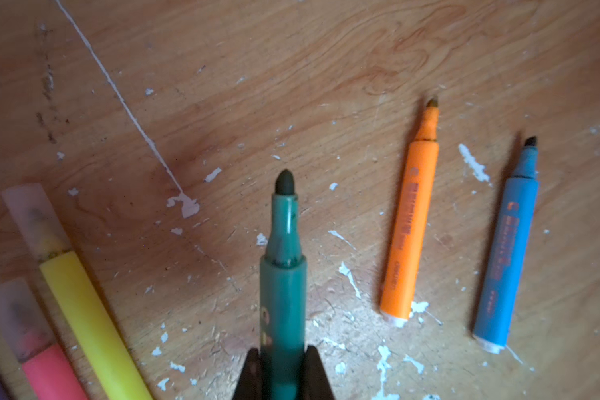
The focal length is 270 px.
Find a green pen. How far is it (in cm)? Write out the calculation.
Position in the image: (283, 263)
Edges: (260, 313), (304, 313)
Apparent span = 304 - 260 = 44 px
Physical span ≈ 1.3 cm
Depth = focal length · physical span / apparent span = 270 · 1.3 / 44 = 8.0 cm
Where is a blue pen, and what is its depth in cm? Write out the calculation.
Position in the image: (519, 193)
Edges: (487, 350), (531, 137)
Apparent span = √((531 - 487)² + (350 - 137)²) = 217 px
Physical span ≈ 12.3 cm
Depth = focal length · physical span / apparent span = 270 · 12.3 / 217 = 15.3 cm
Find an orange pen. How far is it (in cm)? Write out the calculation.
Position in the image: (424, 148)
Edges: (392, 323), (433, 98)
Apparent span = √((433 - 392)² + (323 - 98)²) = 229 px
Physical span ≈ 12.1 cm
Depth = focal length · physical span / apparent span = 270 · 12.1 / 229 = 14.3 cm
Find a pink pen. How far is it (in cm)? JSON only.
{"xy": [11, 301], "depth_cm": 12.8}
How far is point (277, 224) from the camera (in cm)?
7.8
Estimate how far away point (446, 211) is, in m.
0.166
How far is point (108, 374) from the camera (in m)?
0.131
